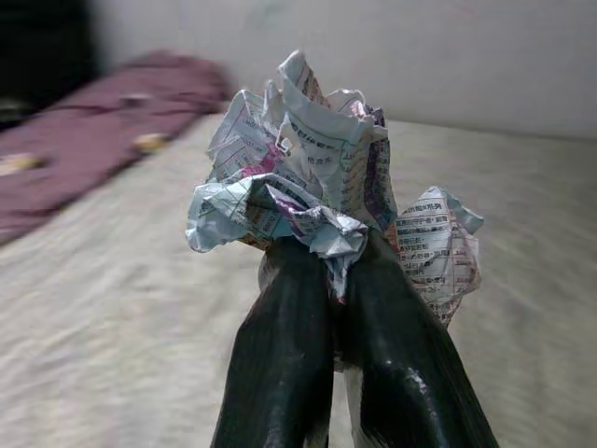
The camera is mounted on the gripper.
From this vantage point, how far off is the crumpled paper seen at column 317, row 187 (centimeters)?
8.9 centimeters
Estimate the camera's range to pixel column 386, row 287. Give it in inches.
2.6 inches
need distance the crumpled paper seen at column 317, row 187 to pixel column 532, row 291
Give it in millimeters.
643 millimeters
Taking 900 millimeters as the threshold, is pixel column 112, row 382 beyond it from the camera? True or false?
false
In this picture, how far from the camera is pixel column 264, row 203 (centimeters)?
8.2 centimeters
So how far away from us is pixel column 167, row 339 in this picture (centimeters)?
52.1 centimeters
